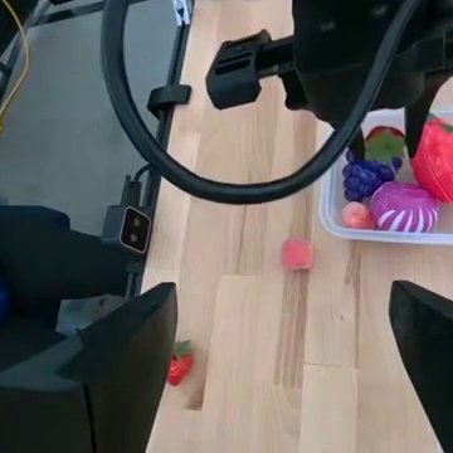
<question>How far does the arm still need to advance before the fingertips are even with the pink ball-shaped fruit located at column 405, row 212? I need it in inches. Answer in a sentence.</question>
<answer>That'd be 8.6 inches.</answer>
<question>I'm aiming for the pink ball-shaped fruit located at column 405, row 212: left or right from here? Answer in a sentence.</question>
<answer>It's right for the pink ball-shaped fruit located at column 405, row 212.</answer>
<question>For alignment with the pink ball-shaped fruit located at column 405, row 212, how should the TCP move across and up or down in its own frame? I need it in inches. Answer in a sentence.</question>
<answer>The alignment correction needed for the pink ball-shaped fruit located at column 405, row 212 in the end effector's frame is 4.8 inches right and 1.9 inches down.</answer>
